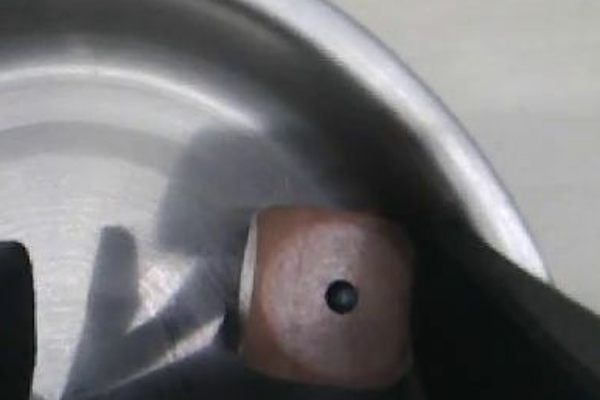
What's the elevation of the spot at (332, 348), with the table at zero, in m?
0.035
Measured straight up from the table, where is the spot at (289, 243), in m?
0.031
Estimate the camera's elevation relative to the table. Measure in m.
0.168
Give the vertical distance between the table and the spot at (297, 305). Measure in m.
0.033
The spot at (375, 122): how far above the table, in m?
0.044
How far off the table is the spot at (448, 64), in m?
0.000
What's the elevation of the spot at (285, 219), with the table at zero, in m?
0.030
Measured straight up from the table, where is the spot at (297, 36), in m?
0.046
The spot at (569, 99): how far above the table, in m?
0.000
